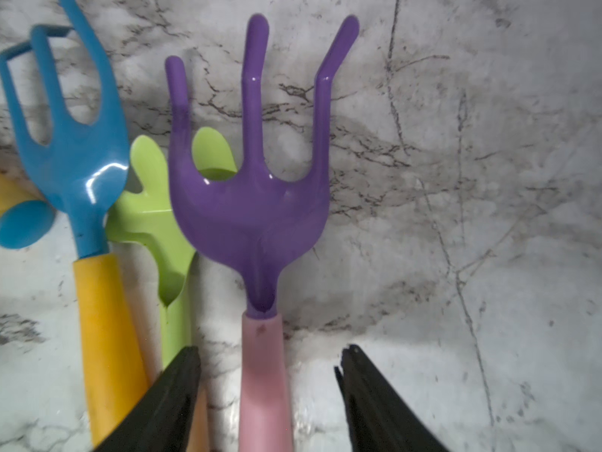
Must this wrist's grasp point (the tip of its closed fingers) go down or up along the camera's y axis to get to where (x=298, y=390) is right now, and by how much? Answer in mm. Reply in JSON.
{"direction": "down", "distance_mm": 26}

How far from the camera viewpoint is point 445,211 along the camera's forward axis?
12.7 centimetres

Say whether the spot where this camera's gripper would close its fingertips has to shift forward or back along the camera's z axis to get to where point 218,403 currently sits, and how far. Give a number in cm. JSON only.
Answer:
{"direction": "forward", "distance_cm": 2.9}

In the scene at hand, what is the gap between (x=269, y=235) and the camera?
0.106 meters

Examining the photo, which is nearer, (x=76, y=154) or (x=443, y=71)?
(x=76, y=154)

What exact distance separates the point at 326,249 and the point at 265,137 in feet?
0.194

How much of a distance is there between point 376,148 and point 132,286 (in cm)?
13.8

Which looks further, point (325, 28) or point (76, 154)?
point (325, 28)

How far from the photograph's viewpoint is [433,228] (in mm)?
127

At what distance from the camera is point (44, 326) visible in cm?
12.0

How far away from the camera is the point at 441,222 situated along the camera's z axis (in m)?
0.127

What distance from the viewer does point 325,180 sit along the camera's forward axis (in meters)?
0.119

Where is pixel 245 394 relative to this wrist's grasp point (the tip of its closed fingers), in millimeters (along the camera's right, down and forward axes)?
(-11, 15, 5)

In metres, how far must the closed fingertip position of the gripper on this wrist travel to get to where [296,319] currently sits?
0.032

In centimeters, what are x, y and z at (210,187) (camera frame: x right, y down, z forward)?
(-3.9, -1.5, 10.2)

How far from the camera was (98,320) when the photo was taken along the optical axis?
0.101m

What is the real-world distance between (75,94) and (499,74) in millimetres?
209

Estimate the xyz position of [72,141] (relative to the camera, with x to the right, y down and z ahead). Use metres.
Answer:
(-0.103, -0.035, 0.101)

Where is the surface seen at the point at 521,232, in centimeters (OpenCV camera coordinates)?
(9.9, 0.3, 12.9)

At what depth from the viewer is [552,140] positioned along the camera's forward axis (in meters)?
0.129

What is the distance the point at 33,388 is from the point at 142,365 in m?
0.071

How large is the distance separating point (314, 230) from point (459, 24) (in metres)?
0.113

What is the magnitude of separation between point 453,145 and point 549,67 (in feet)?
0.173

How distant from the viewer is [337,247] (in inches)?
4.93
